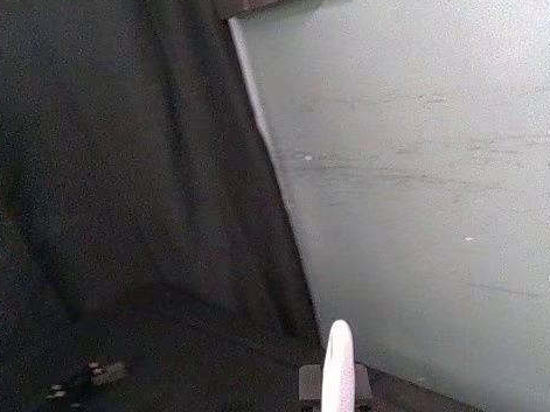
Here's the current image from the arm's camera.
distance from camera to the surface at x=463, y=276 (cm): 80.2
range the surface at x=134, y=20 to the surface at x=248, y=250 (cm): 53.0
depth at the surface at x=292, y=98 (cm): 91.1
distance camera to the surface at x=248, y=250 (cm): 106.9
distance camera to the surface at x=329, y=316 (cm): 112.1
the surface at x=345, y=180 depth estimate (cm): 90.5
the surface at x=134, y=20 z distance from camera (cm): 87.0
